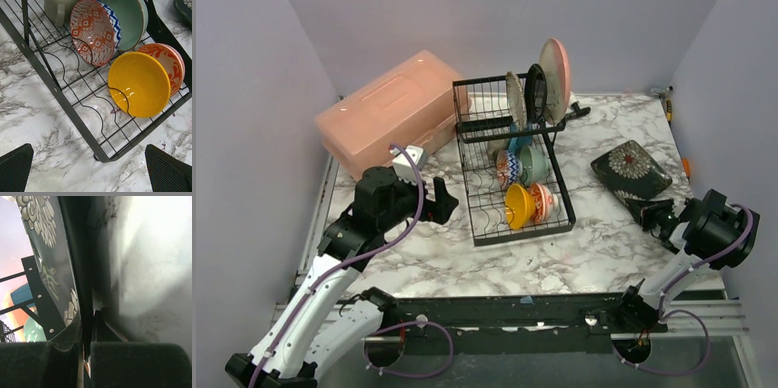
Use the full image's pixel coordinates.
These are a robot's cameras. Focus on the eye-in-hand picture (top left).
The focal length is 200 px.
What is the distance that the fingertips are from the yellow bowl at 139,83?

0.257 m.

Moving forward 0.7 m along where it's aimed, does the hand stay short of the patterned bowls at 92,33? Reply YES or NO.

NO.

